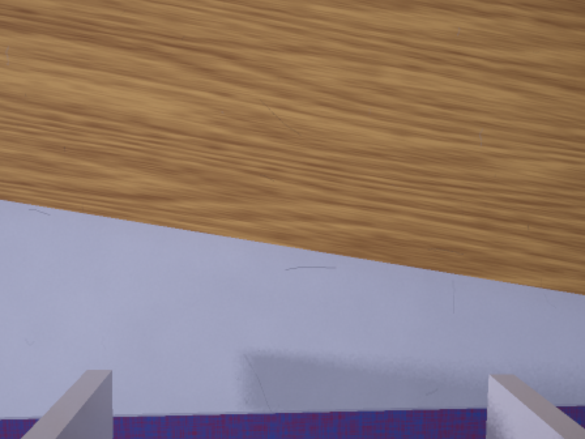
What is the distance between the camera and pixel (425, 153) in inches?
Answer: 5.5
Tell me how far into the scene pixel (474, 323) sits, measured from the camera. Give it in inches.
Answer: 5.8
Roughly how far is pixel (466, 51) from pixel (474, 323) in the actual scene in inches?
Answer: 3.5
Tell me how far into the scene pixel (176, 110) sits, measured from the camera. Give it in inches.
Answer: 5.2
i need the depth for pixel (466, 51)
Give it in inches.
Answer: 5.4
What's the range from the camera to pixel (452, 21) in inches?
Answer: 5.4
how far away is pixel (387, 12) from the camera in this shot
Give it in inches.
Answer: 5.3
